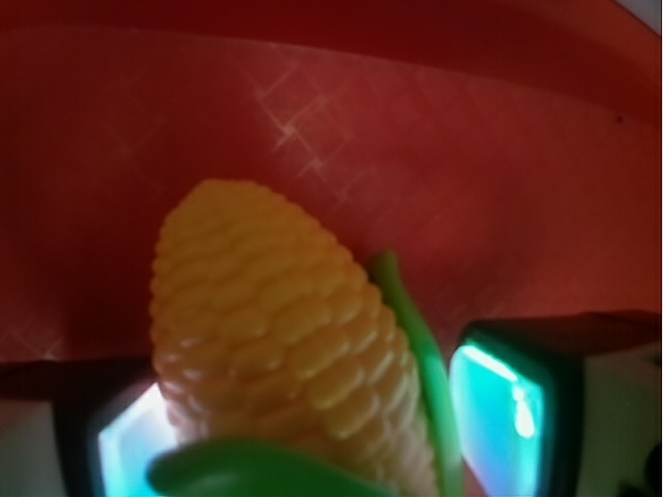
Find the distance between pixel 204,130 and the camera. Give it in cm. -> 6.6 centimeters, roughly.
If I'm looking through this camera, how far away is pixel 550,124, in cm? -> It's 8.2 centimeters away.
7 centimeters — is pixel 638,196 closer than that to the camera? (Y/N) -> N
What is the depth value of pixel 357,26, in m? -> Estimated at 0.065 meters.
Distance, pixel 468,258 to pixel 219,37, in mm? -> About 74 millimeters, straight-line.
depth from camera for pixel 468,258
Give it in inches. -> About 3.4 inches from the camera.
